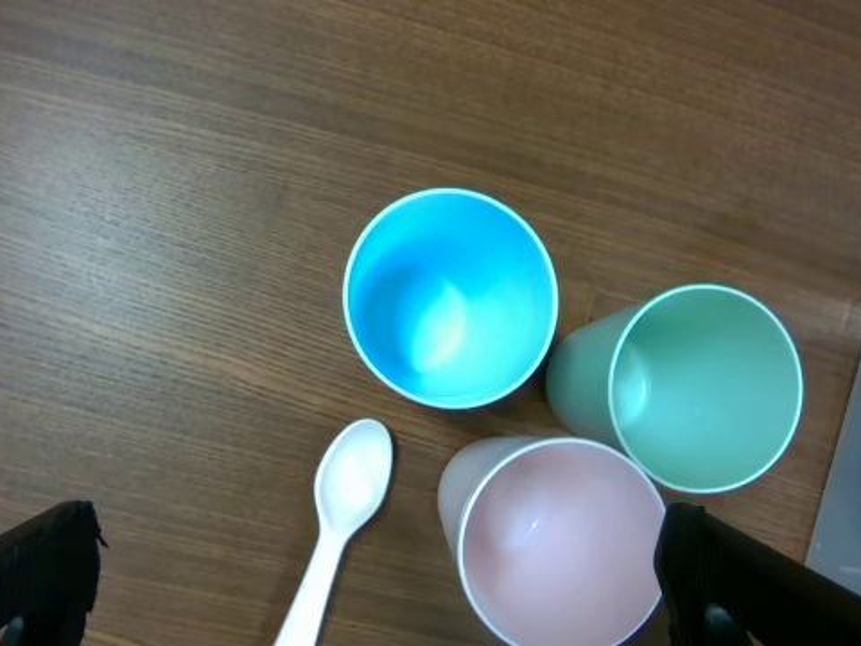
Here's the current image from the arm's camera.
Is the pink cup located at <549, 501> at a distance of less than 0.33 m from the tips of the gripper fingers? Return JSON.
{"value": true}
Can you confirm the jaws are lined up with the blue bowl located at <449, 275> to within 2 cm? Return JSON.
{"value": false}
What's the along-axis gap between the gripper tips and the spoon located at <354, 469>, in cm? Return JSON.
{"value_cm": 14.1}
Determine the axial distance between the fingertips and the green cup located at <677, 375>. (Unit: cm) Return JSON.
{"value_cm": 16.6}
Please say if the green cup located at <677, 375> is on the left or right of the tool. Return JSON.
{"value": "right"}
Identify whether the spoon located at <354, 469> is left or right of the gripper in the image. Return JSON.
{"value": "left"}
